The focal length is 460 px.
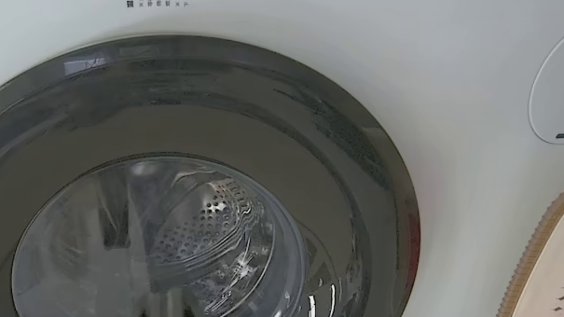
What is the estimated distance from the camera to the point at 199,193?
0.461m

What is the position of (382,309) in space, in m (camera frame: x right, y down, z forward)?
(0.103, 0.156, 0.496)

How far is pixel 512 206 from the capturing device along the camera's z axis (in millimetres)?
521

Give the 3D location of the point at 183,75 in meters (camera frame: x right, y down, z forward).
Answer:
(-0.070, -0.061, 0.334)

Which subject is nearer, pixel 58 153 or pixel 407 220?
pixel 58 153

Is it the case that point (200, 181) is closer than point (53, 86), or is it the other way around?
point (53, 86)

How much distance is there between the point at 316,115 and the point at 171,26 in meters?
0.130

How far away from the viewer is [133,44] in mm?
319

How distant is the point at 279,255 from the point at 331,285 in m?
0.059

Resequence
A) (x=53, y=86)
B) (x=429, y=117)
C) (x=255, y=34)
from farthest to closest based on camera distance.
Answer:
(x=429, y=117) > (x=255, y=34) > (x=53, y=86)

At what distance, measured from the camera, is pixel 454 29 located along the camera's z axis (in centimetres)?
42.1

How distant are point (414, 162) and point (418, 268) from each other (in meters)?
0.130

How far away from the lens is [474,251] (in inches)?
21.02

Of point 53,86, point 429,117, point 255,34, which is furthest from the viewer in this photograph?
point 429,117

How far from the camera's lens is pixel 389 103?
432mm

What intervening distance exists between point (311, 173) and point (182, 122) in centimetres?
12.0

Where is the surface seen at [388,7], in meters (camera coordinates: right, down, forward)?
(0.077, -0.113, 0.397)

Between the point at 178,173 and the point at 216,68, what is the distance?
14.3cm

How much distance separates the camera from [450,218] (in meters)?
0.505

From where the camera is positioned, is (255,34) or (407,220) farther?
(407,220)

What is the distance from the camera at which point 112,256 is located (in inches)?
18.03

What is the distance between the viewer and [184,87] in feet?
1.110

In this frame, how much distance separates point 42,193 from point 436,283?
0.425 meters
